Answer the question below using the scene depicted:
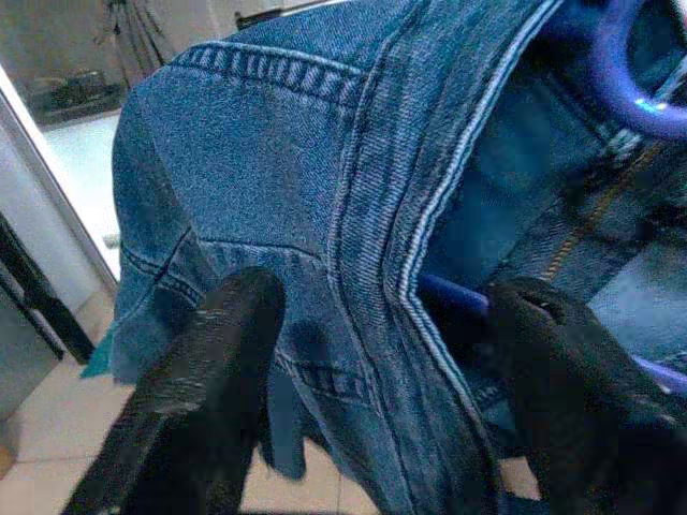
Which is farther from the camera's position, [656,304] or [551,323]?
[656,304]

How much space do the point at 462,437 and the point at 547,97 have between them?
0.270ft

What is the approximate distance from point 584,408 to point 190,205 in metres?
0.12

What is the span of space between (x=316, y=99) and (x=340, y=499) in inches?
35.84

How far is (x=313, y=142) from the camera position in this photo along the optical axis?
10.4cm

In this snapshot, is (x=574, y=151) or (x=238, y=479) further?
(x=574, y=151)

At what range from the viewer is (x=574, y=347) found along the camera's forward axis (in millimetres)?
69

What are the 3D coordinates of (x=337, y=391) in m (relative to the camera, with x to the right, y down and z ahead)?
(-0.003, 0.039, 0.129)

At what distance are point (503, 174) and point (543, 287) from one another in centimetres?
3.9

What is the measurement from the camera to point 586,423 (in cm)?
6.6

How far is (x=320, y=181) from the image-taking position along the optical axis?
0.343 feet

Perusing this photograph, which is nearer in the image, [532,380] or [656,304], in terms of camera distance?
[532,380]

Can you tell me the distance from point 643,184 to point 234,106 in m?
0.11

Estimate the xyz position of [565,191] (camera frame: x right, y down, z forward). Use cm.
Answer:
(5.9, -1.8, 11.7)

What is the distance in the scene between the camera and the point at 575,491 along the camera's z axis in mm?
69

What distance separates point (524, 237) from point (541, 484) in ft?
0.21

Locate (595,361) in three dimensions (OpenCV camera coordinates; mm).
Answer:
(38, 16, 66)

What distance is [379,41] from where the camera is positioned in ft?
0.32

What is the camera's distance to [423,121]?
0.09m

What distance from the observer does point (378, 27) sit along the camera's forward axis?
3.89 inches

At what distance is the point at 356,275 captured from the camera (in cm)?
10.0
